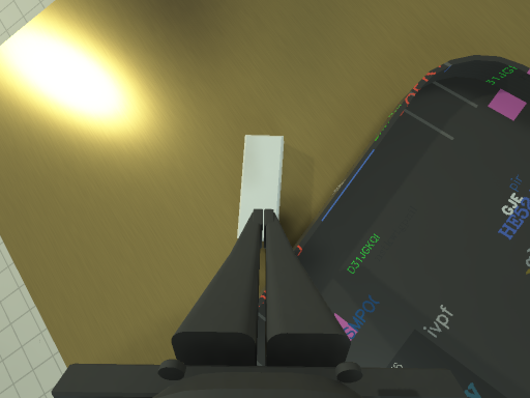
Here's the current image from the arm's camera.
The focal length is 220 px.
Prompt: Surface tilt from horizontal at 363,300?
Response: 0°

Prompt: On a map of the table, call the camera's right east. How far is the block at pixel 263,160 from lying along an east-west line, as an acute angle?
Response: 86°

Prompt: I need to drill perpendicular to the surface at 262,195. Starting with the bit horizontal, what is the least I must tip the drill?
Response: 90°

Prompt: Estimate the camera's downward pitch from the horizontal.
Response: 82°

